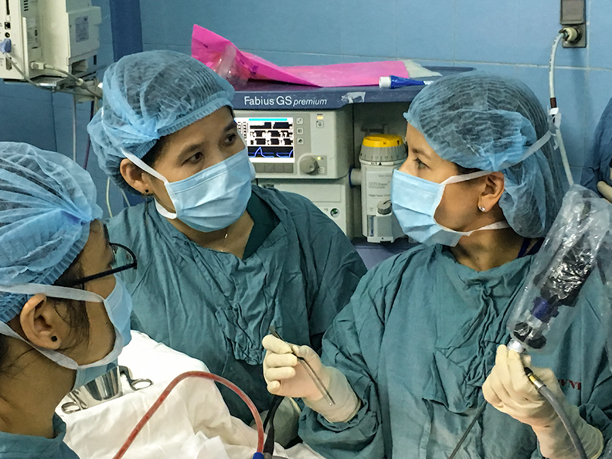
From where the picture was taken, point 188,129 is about 5.2 ft away.
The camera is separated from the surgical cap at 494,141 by 4.5 ft.
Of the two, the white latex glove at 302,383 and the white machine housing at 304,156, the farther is the white machine housing.
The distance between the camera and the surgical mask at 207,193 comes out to 5.3 ft.
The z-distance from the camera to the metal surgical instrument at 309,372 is 4.7 ft.
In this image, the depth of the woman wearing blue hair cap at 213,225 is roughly 5.4 ft.
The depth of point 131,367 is 4.8 ft.
